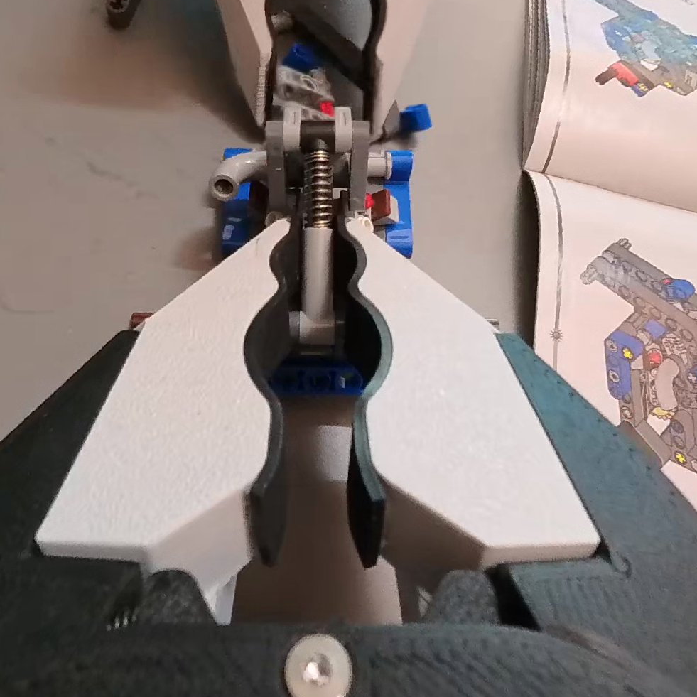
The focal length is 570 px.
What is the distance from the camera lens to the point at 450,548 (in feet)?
0.228

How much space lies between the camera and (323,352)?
14.3cm

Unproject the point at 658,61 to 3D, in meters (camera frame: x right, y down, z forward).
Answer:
(0.122, -0.115, 0.219)

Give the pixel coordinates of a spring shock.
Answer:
(318, 182)

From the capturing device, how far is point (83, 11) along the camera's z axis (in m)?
0.188

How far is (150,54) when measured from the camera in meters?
0.189

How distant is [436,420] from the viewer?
82 mm

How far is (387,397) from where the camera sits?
0.084m

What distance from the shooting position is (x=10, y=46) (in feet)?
0.583

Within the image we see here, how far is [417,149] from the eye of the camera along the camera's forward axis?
20.0cm

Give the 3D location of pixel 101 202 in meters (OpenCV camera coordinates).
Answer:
(-0.077, -0.047, 0.169)

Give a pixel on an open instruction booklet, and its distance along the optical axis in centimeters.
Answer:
[683,256], 19.3 centimeters
